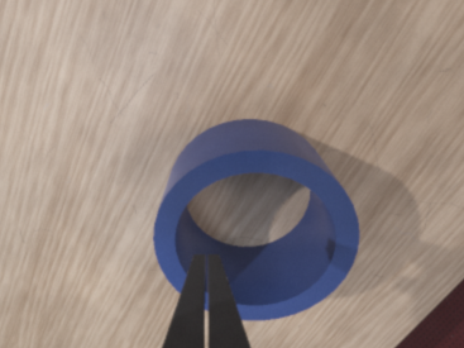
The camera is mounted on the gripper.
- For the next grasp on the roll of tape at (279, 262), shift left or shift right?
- The roll of tape at (279, 262)? right.
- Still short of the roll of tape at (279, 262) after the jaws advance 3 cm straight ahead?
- yes
